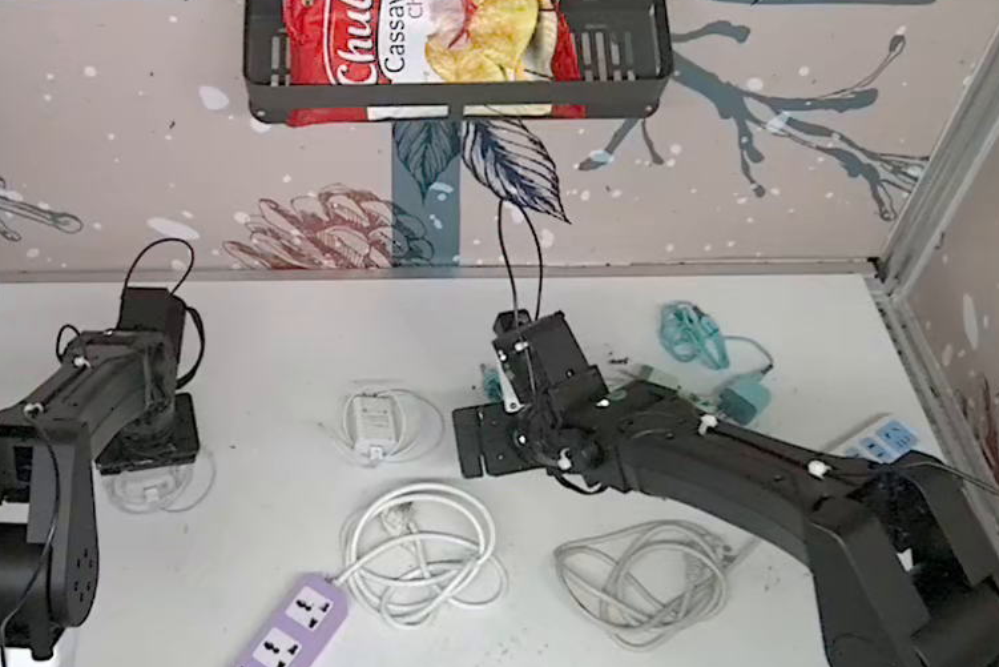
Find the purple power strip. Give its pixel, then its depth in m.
(277, 663), 0.879 m
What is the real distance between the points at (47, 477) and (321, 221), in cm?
71.2
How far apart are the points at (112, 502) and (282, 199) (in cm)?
43.0
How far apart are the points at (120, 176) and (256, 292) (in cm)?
22.4
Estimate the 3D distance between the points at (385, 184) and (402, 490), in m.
0.42
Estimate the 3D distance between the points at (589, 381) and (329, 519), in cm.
35.4
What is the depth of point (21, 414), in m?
0.63
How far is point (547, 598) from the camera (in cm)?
94.7
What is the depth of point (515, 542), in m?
1.00
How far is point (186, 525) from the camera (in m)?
1.01
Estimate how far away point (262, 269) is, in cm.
129.0
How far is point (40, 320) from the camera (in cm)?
123.4
